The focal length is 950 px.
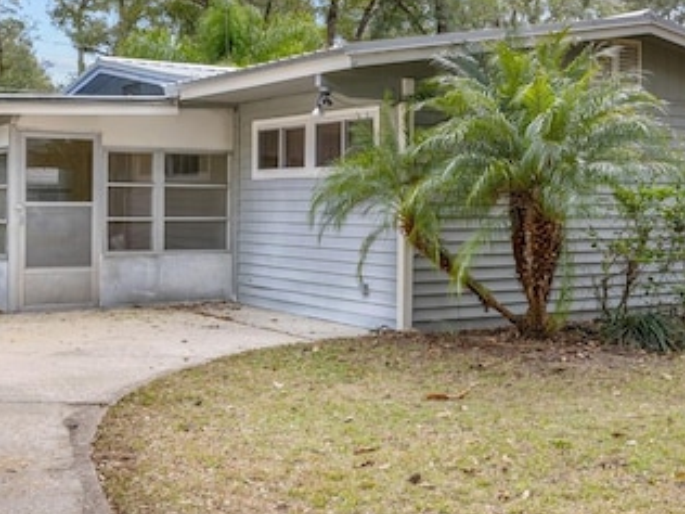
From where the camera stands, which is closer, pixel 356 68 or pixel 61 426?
pixel 61 426

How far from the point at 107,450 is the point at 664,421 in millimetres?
3108

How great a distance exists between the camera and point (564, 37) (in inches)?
305

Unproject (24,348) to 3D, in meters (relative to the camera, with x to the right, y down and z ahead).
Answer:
(-2.66, 0.76, 8.00)

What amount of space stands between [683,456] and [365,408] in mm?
1884

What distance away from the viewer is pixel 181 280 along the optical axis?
1119 cm

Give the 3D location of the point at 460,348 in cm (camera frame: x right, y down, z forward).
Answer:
(98, 75, 786)

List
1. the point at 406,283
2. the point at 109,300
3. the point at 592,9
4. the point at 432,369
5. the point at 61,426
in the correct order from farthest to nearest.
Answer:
the point at 592,9 > the point at 109,300 > the point at 406,283 > the point at 432,369 > the point at 61,426

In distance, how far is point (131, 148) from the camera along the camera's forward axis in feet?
35.3

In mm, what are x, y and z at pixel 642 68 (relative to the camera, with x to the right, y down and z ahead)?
(3058, -1922, 9541)

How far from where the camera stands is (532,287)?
801 cm

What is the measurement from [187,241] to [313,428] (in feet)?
20.5

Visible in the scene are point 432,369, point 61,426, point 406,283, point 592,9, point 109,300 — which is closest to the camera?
point 61,426

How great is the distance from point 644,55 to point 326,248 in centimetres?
381

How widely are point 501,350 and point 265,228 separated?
12.8 feet

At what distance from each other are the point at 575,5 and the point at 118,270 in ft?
66.7

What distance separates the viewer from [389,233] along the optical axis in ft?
29.0

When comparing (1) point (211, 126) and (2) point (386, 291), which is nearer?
(2) point (386, 291)

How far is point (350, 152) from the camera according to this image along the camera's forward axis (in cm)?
868

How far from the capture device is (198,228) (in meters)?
11.3

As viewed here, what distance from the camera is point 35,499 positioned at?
415cm

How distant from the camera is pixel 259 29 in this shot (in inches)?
822

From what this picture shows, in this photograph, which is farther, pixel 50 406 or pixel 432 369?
pixel 432 369
